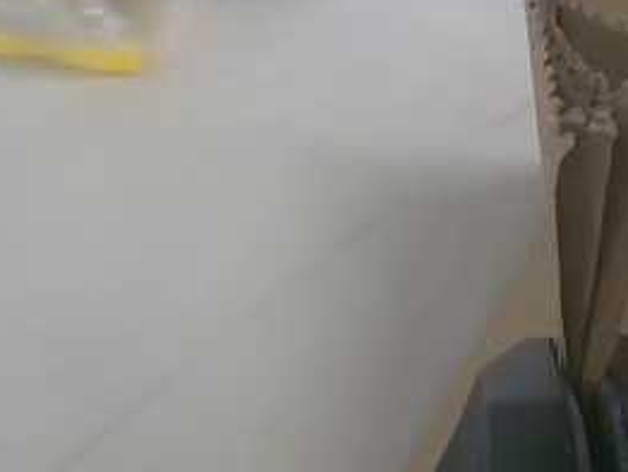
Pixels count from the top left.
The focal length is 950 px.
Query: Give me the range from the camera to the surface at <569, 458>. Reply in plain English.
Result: It's roughly 64 millimeters from the lens.
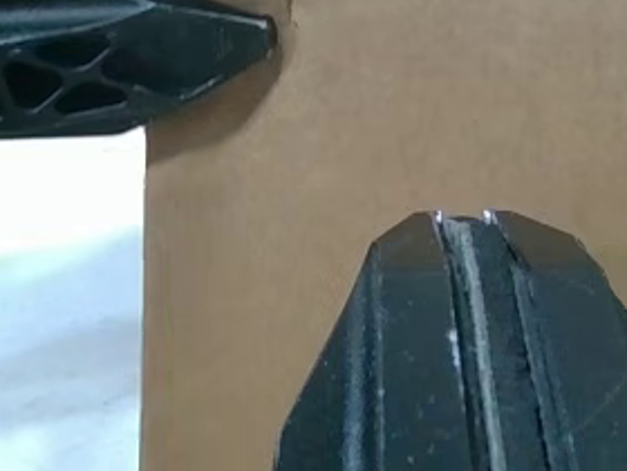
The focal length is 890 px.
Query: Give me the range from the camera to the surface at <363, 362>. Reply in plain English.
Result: It's roughly 68 millimeters from the lens.
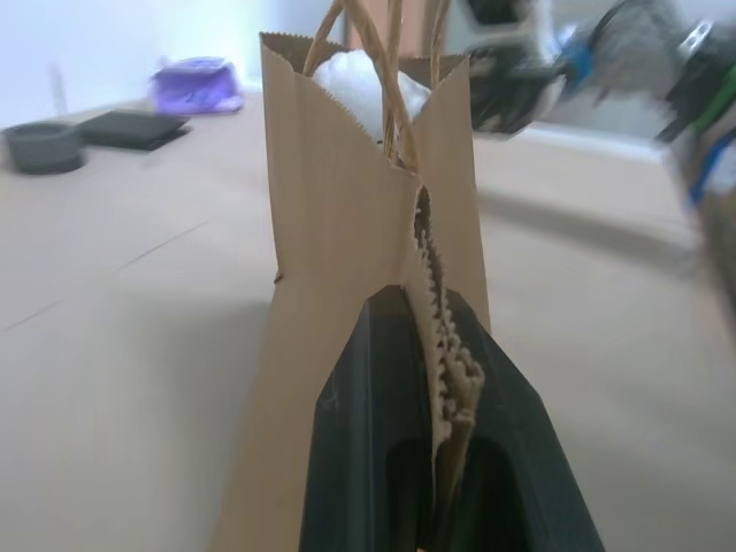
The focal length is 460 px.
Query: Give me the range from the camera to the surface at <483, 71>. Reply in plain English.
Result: It's roughly 308 millimeters from the lens.
